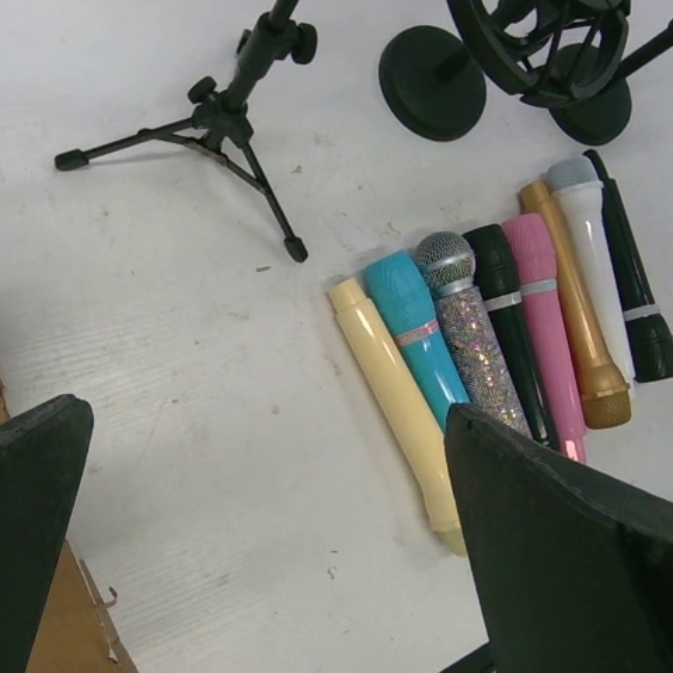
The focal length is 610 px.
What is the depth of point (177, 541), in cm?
42.3
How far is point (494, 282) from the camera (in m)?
0.513
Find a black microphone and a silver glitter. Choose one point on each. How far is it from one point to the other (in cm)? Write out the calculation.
Black microphone: pixel (649, 337), depth ≈ 56.6 cm
Silver glitter: pixel (468, 330), depth ≈ 49.4 cm
Difference in the image plane ≈ 19.3 cm
Depth difference = 56.6 - 49.4 = 7.2 cm
Distance = √(difference in the image plane² + depth difference²) = √(19.3² + 7.2²) = 20.6 cm
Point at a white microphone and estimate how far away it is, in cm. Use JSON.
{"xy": [571, 175], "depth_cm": 56.3}
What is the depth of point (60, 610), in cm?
24.9
